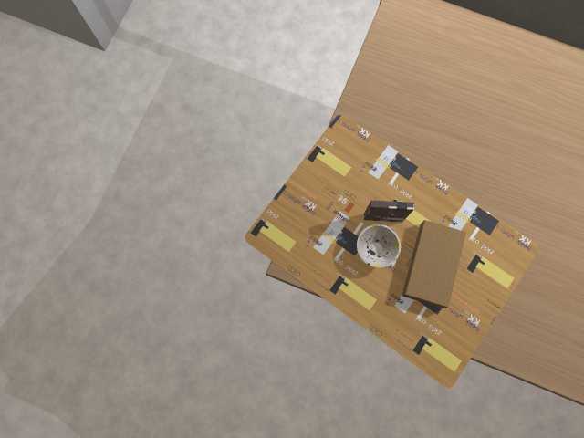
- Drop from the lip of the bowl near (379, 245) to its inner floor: 0.042 metres
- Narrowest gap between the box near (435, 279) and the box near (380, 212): 0.039 metres
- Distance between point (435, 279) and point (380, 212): 0.180 metres
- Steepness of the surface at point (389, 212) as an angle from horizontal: 89°
